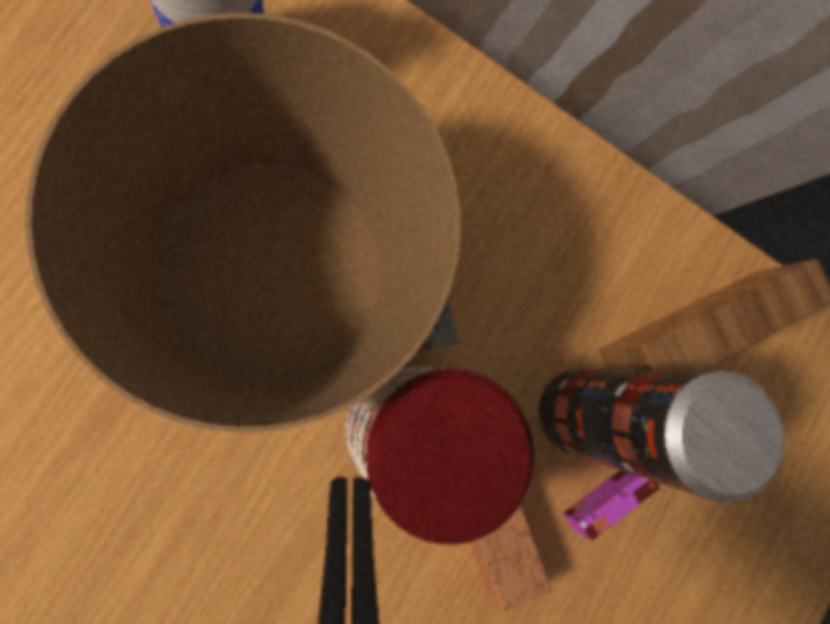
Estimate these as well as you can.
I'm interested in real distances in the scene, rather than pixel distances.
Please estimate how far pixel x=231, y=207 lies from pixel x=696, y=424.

26.5 centimeters

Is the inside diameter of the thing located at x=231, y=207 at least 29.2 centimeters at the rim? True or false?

false

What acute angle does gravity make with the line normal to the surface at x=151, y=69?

86 deg

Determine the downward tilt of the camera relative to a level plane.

77 deg

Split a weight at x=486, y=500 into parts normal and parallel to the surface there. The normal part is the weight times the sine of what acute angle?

90 deg

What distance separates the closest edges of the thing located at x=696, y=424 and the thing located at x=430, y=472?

4.6 centimeters

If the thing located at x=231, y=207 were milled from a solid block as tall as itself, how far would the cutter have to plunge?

13.0 centimeters

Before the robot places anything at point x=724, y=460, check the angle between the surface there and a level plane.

0 deg

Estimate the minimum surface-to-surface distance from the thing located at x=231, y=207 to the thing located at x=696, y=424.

10.4 centimeters

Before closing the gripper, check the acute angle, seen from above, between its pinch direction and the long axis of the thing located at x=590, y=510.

33 deg

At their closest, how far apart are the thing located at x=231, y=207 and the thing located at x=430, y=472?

1.0 centimeters

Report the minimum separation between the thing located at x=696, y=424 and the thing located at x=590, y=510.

2.0 centimeters

